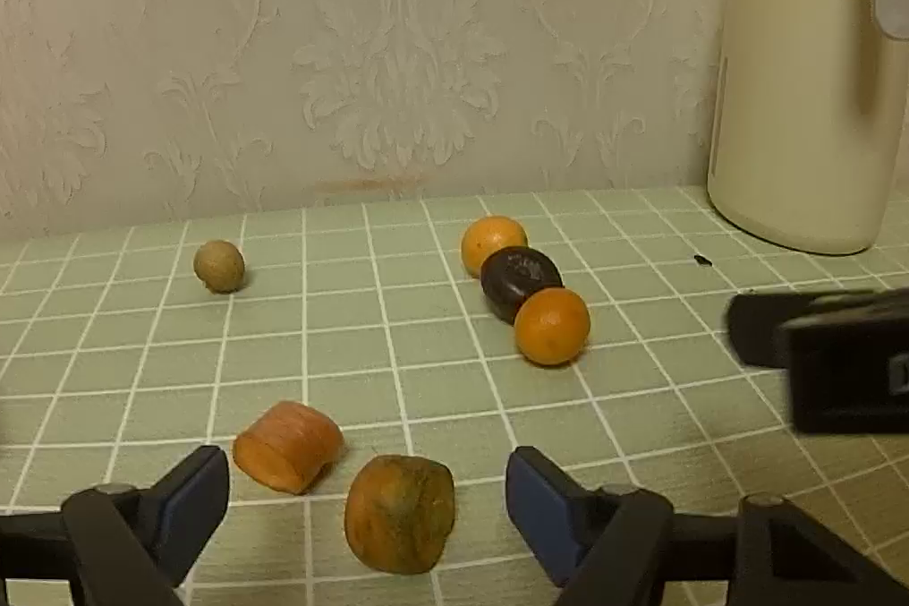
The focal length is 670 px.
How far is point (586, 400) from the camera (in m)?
0.254
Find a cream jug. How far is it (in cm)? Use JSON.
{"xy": [817, 52], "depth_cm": 29.3}
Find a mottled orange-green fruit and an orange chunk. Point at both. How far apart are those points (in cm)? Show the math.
Mottled orange-green fruit: at (401, 527), depth: about 18.1 cm
Orange chunk: at (289, 457), depth: about 21.0 cm
Gap across the image: about 3.7 cm
Depth gap = 21.0 - 18.1 = 2.9 cm
Distance = sqrt(gap across the image^2 + depth gap^2) = sqrt(3.7^2 + 2.9^2) = 4.7 cm
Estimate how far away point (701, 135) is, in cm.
44.6
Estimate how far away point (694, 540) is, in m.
0.087
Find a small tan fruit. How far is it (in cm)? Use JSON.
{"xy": [219, 265], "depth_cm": 33.3}
